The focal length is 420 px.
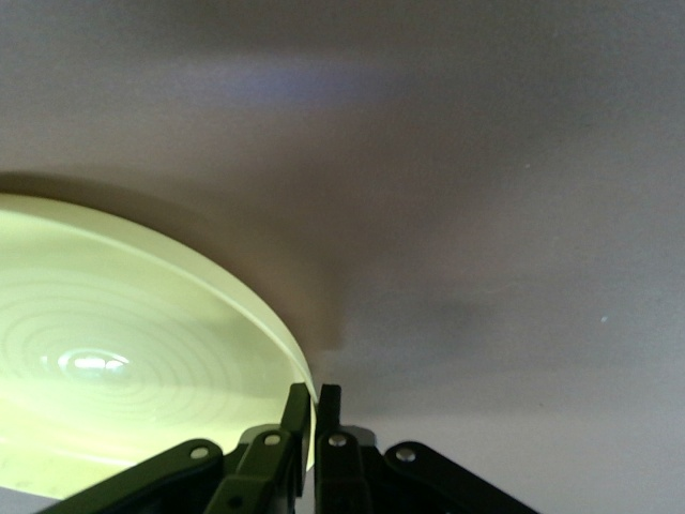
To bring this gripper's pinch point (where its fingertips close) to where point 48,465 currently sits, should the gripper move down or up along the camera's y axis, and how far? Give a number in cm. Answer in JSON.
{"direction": "down", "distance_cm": 4.1}

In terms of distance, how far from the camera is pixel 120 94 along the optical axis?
0.10 meters

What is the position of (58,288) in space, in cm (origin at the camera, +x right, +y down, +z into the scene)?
(-9.5, 1.0, 13.5)

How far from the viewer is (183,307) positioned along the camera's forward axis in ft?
0.46

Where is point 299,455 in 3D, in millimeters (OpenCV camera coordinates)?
(-14, 60, 126)

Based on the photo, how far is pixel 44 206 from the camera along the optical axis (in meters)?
0.12

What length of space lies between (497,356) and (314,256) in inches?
3.26

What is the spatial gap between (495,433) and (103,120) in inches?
7.83

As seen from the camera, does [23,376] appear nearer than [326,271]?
No

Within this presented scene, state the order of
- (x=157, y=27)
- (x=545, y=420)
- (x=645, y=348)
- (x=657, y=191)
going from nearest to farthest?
(x=157, y=27) < (x=657, y=191) < (x=645, y=348) < (x=545, y=420)

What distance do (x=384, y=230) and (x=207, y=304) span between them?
65 millimetres

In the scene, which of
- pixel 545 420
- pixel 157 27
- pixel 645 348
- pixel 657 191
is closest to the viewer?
pixel 157 27

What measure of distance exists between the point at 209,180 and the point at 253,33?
4.0 cm

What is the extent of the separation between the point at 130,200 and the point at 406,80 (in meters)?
0.08

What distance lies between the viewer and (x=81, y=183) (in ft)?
0.38

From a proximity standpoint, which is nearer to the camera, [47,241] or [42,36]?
[42,36]

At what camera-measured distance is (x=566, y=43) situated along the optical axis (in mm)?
89

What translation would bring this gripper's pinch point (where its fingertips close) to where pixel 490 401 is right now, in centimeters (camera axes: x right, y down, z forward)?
(7.4, 0.2, 1.4)

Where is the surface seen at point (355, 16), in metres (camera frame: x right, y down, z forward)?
(0.002, -0.051, 0.087)

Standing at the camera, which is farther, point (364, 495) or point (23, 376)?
point (23, 376)

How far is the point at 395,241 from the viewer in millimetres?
124

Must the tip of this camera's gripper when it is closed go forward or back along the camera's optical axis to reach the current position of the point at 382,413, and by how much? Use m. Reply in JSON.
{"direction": "forward", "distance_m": 0.023}

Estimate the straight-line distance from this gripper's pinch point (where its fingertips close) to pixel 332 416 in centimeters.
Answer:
3.1

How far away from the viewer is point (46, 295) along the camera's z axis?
137mm

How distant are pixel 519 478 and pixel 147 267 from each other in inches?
8.64

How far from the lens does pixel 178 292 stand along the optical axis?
135 millimetres

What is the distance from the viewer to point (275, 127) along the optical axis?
103 mm
